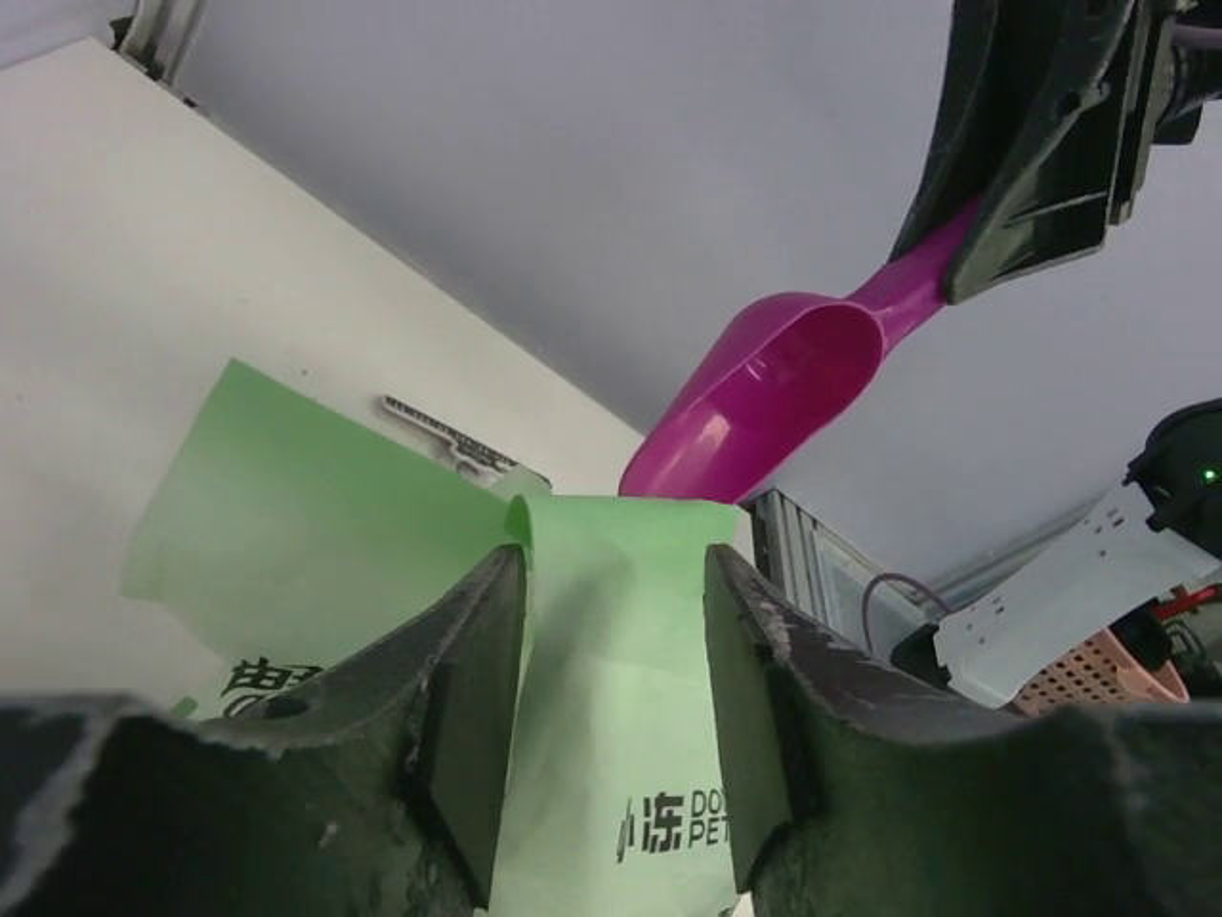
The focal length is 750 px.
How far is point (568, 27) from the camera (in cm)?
57.8
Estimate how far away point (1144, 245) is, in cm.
66.8
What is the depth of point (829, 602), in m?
0.82
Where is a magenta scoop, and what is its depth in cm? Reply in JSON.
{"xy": [799, 354], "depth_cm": 28.7}
